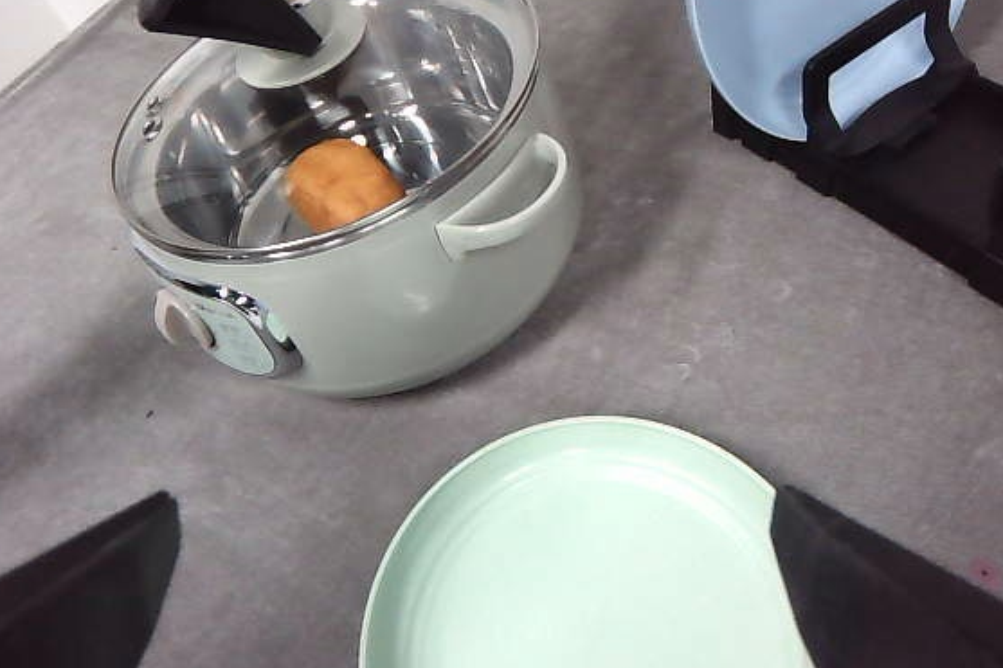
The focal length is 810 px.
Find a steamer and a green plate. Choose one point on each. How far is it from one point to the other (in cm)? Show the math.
Steamer: pixel (373, 314), depth: about 39.3 cm
Green plate: pixel (596, 602), depth: about 36.4 cm
Offset in the image plane: about 16.5 cm
Depth offset = 39.3 - 36.4 = 2.9 cm
Distance = sqrt(offset in the image plane^2 + depth offset^2) = sqrt(16.5^2 + 2.9^2) = 16.8 cm
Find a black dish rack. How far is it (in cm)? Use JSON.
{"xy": [930, 188], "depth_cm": 45.4}
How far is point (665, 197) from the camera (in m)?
0.514
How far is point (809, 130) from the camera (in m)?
0.469
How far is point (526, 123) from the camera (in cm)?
39.0
